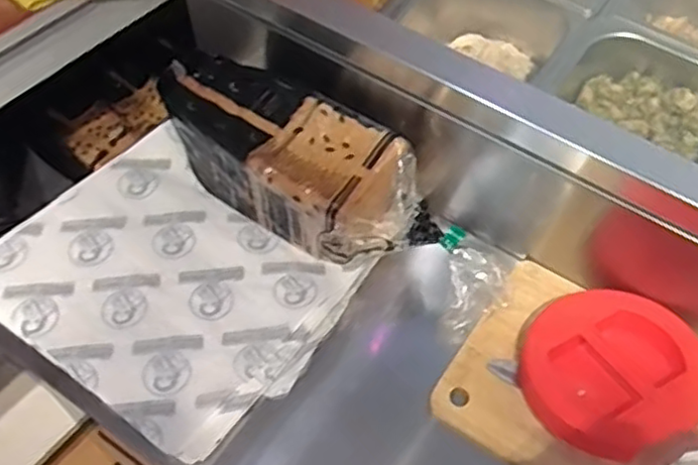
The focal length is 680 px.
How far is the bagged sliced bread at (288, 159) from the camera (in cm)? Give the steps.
Endpoints: (159, 93), (416, 216)
True span ≈ 29.0 cm
Apparent span = √((416 - 159)² + (216 - 93)²) = 285 px
Depth = focal length × true span / apparent span = 680 × 29.0 / 285 = 69.2 cm
